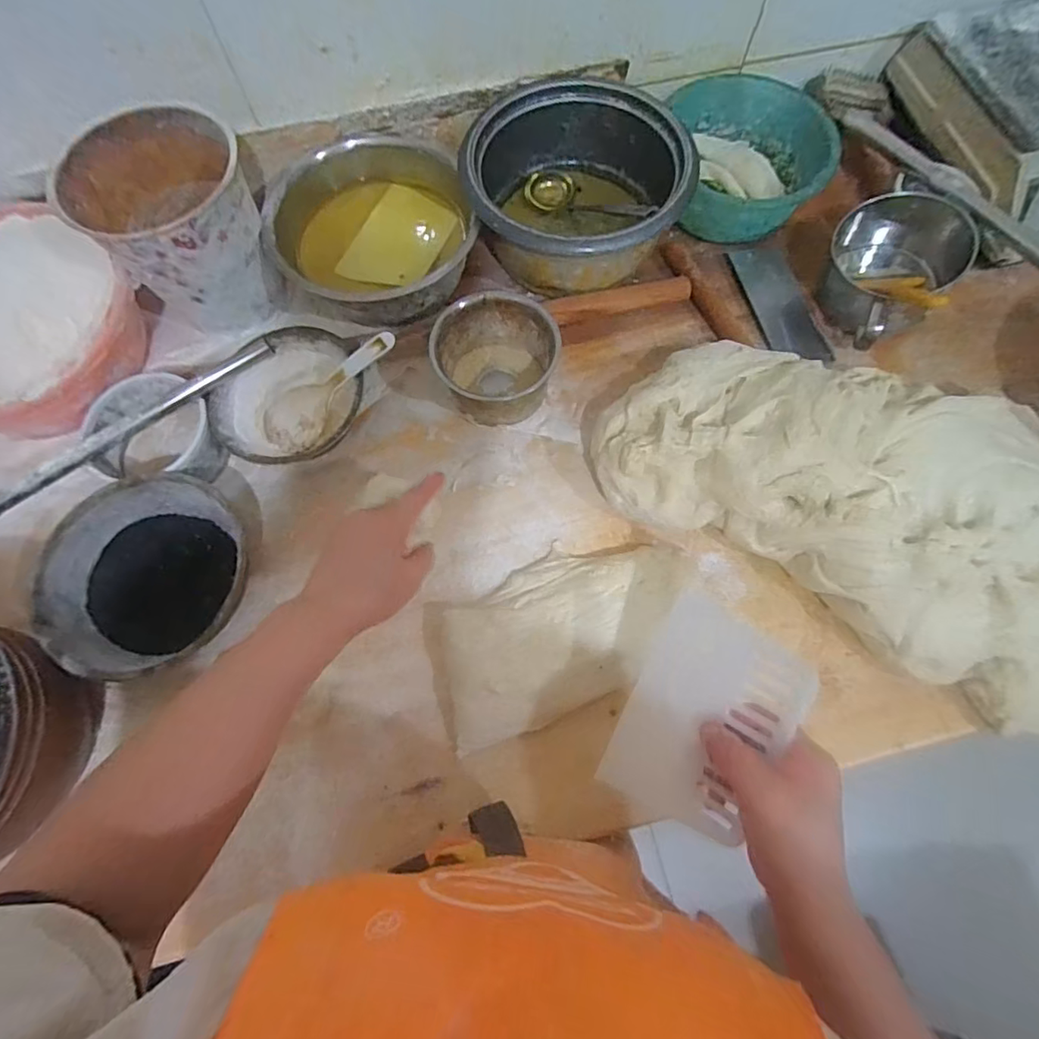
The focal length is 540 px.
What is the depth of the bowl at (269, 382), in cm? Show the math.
Opposite edges: (206, 396), (365, 395)
Real size ≈ 17.2 cm
Size in pixels = √((365 - 206)² + (396 - 395)²) = 159 px
Distance = focal length × real size / size in pixels = 540 × 17.2 / 159 = 58.4 cm
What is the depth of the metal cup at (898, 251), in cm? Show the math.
Opposite edges: (829, 325), (957, 204)
Real size ≈ 19.5 cm
Size in pixels = √((957 - 829)² + (325 - 204)²) = 176 px
Distance = focal length × real size / size in pixels = 540 × 19.5 / 176 = 59.8 cm
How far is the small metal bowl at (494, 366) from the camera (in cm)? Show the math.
Opposite edges: (494, 290), (494, 426)
Real size ≈ 14.9 cm
Size in pixels = 426 - 290 = 136 px
Distance = focal length × real size / size in pixels = 540 × 14.9 / 136 = 59.2 cm
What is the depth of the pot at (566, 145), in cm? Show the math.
Opposite edges: (459, 177), (698, 177)
Real size ≈ 28.5 cm
Size in pixels = 698 - 459 = 239 px
Distance = focal length × real size / size in pixels = 540 × 28.5 / 239 = 64.4 cm
